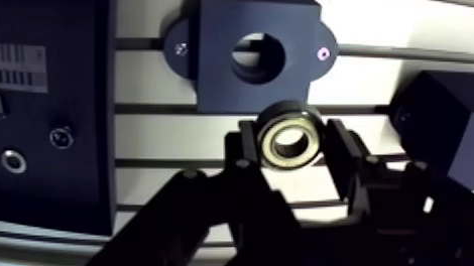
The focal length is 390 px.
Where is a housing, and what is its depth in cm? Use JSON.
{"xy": [221, 24], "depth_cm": 23.0}
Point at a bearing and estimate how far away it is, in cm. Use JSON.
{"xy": [289, 140], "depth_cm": 18.3}
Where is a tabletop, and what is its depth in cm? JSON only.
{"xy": [401, 13], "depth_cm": 26.0}
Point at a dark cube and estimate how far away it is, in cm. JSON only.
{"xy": [468, 130], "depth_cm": 22.9}
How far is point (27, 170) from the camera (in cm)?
28.9
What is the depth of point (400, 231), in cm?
8.9
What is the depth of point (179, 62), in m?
0.25
